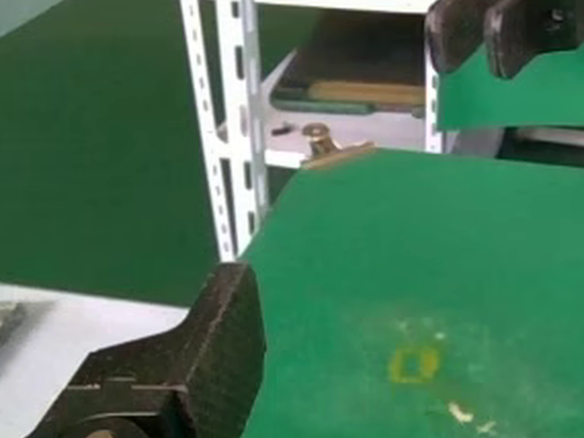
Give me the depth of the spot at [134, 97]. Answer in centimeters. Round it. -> 289
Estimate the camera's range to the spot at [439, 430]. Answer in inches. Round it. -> 21
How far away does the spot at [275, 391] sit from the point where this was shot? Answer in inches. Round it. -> 23
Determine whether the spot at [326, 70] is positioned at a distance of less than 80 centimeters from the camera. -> No
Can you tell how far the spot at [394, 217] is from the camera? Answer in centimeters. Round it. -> 73
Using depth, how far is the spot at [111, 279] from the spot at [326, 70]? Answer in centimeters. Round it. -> 68
